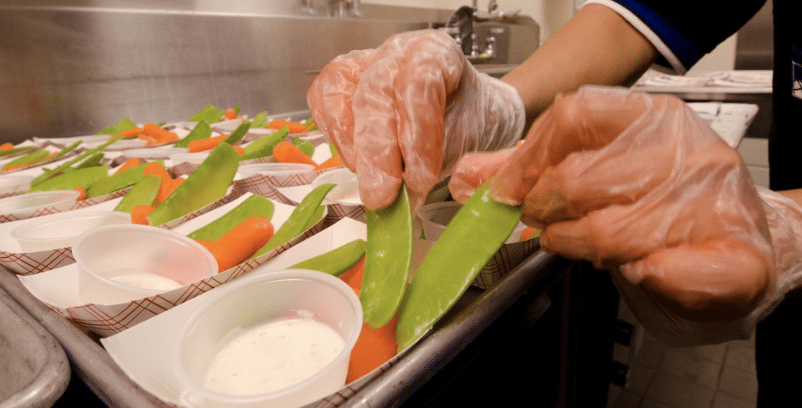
> Length of the straight line joining the carrot stick seen at (369, 335) and the clear plastic cup seen at (136, 262) (inches)?
5.3 in
> Length of the straight line joining the clear plastic glove seen at (412, 113) and the white dipping sauce seen at (272, 357) (inches)?
5.3 in
> Length of the straight line joining the spot at pixel (625, 221) and the green snap pea pod seen at (455, 263) (inches)?
2.8 in
> Length of the straight line joining the spot at pixel (307, 309) and the spot at pixel (602, 12) (inches)?
12.6 in
